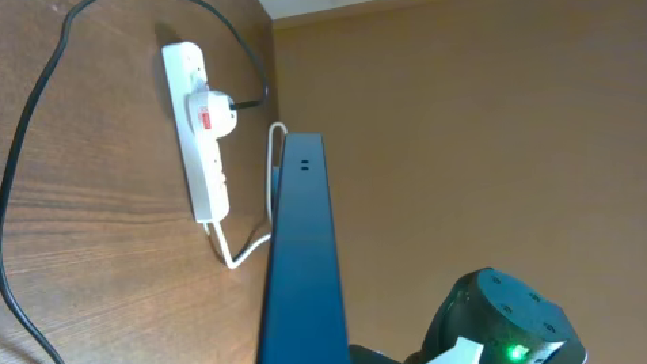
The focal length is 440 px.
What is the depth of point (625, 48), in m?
0.793
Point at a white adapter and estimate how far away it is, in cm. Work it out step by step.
Pixel: (205, 117)
Endpoints: (190, 42), (225, 215)
Size in pixels = sqrt((225 - 190)^2 + (215 - 42)^2) = 177 px
Physical size ≈ 20.4 cm
Distance from the camera = focal length * physical size / size in pixels = 440 * 20.4 / 177 = 50.7 cm
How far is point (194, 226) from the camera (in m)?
0.532
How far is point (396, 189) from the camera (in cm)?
90.2
